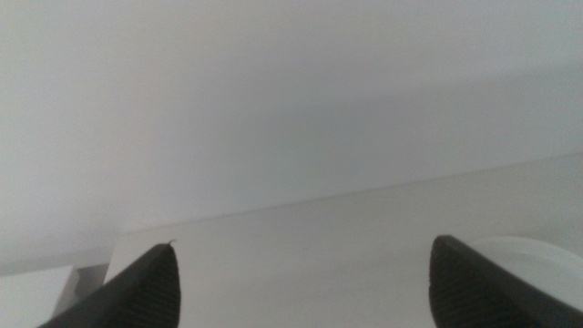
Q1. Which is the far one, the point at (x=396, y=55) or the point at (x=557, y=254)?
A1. the point at (x=396, y=55)

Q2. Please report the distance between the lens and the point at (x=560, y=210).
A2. about 648 millimeters

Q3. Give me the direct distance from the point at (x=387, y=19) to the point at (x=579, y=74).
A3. about 375 millimeters

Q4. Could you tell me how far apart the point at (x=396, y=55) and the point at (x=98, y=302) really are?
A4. about 613 millimeters

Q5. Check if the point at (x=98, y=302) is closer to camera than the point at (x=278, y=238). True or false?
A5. true

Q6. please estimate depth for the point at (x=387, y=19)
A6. about 598 millimeters

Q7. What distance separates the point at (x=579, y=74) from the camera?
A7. about 707 millimeters

